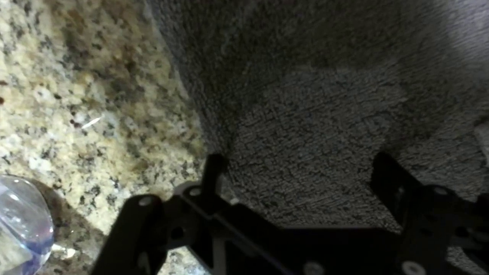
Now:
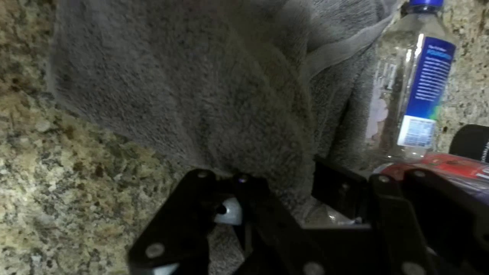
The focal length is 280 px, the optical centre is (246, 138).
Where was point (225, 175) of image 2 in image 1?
moved
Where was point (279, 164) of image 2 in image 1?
moved
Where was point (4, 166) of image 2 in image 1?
[190, 163]
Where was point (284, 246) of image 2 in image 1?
on the gripper
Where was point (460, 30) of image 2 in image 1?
out of view
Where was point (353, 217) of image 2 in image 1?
on the gripper
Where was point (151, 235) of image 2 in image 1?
on the gripper
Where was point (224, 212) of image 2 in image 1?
on the gripper
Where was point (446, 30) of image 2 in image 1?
out of view
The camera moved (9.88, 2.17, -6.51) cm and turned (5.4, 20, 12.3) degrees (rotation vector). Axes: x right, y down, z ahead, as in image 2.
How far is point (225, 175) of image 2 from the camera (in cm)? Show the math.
Same point in image 1: it moved, so can't triangulate
Depth: about 15.1 cm
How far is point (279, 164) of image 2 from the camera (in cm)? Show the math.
Same point in image 1: it moved, so can't triangulate
Depth: about 13.9 cm
